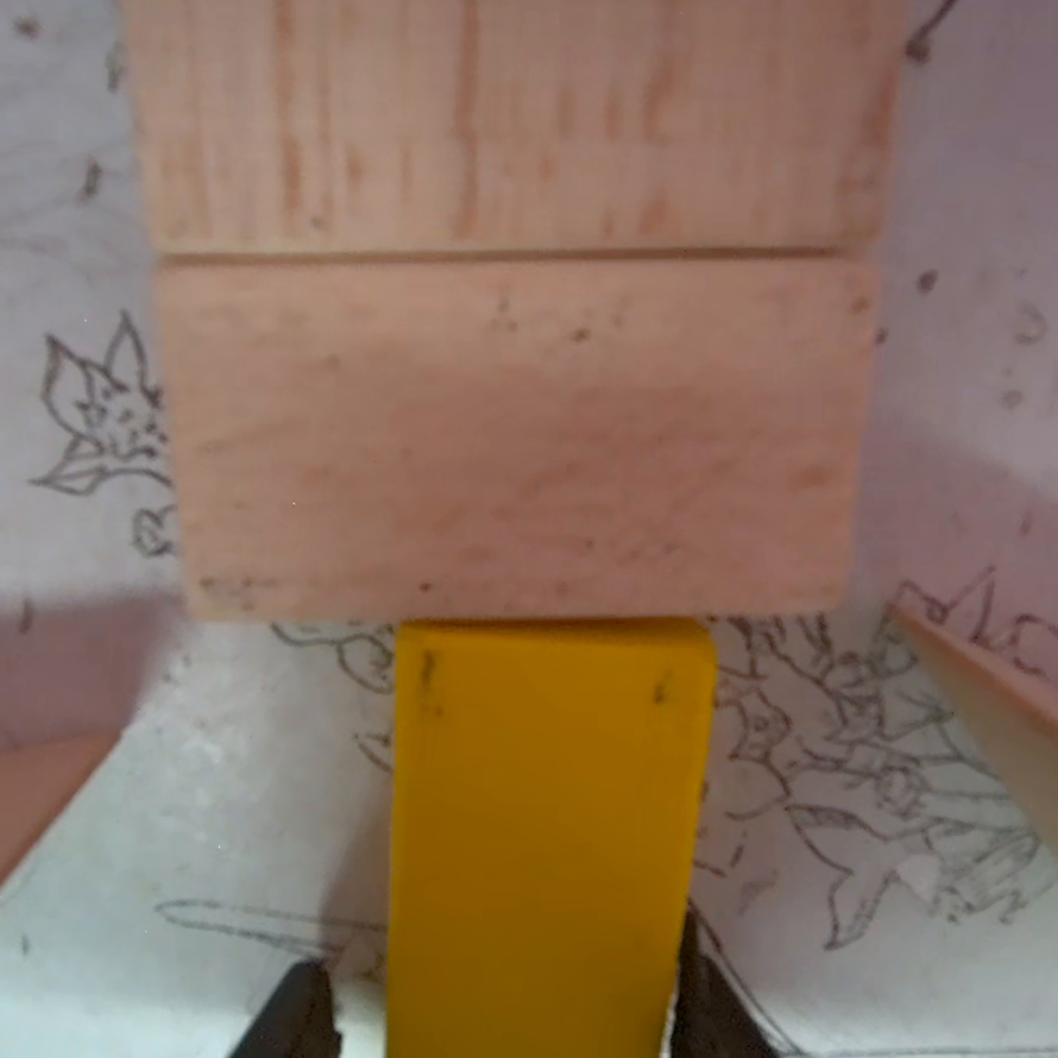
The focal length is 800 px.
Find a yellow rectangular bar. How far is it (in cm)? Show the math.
Pixel: (548, 723)
Edge pixels: (389, 946), (676, 954)
Apparent size = √((676 - 389)² + (954 - 946)²) = 287 px
True size ≈ 2.9 cm
Distance from the camera = focal length × true size / apparent size = 800 × 2.9 / 287 = 8.1 cm
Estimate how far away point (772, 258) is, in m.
0.065
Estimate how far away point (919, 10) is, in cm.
7.3
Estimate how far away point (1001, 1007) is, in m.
0.103
